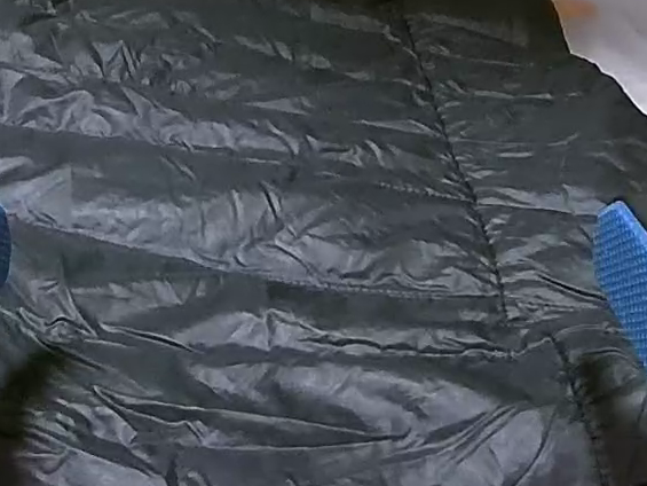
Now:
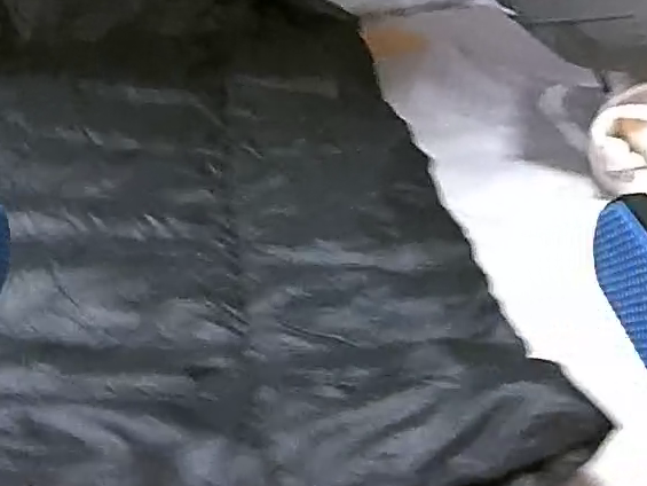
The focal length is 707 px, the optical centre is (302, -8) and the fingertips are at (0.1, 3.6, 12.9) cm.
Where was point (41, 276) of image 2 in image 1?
[252, 199]
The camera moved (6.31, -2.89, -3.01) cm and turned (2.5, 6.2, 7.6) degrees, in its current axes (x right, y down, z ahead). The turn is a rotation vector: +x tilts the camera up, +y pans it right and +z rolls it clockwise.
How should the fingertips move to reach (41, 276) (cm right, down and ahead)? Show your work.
In image 1: (252, 199)
Lens distortion: too large to triangulate
Estimated depth ≈ 22.2 cm
Right of the camera ≈ -9.2 cm
Down from the camera ≈ 10.0 cm
Offset = (right, down, depth) - fingertips = (-9.2, 10.0, 22.2) - (0.1, 3.6, 12.9) = (-9.3, 6.4, 9.3) cm
Between the fingers? no
